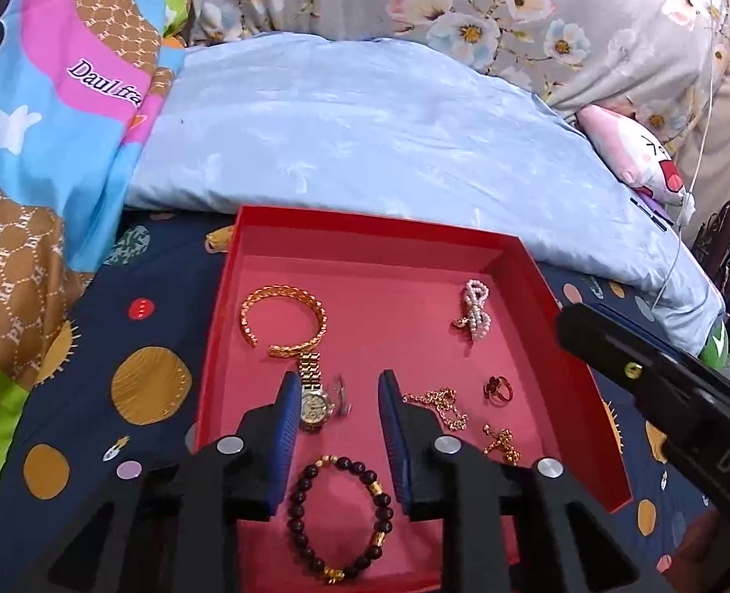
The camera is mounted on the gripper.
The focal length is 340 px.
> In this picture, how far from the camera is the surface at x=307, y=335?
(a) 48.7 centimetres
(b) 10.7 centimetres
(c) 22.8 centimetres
c
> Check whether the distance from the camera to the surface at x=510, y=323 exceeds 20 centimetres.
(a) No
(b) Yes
b
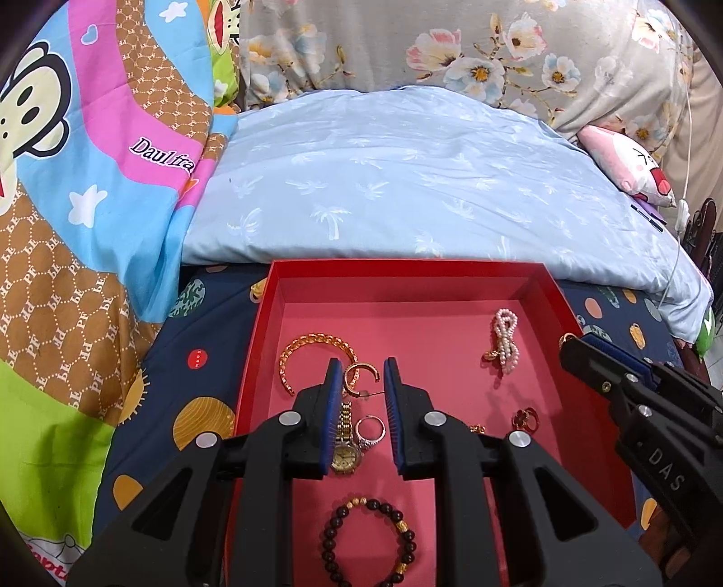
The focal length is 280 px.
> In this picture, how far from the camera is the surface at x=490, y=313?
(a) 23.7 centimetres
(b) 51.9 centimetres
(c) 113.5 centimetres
a
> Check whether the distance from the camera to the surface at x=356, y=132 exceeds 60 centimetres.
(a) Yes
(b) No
b
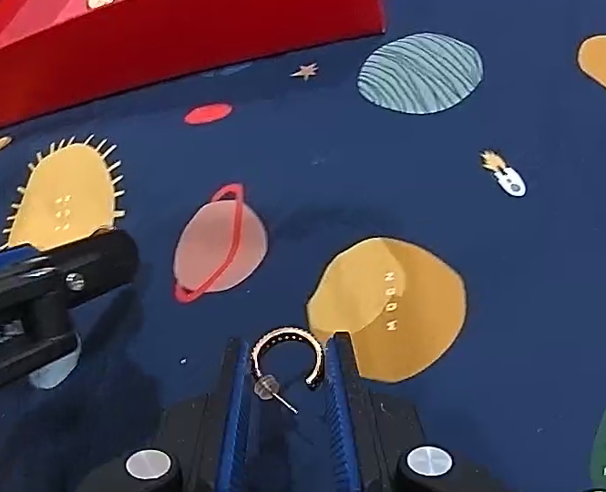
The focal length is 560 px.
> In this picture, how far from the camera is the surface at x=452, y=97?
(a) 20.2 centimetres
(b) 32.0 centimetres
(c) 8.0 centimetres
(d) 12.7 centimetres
a
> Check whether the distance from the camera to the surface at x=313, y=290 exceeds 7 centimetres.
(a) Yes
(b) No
a
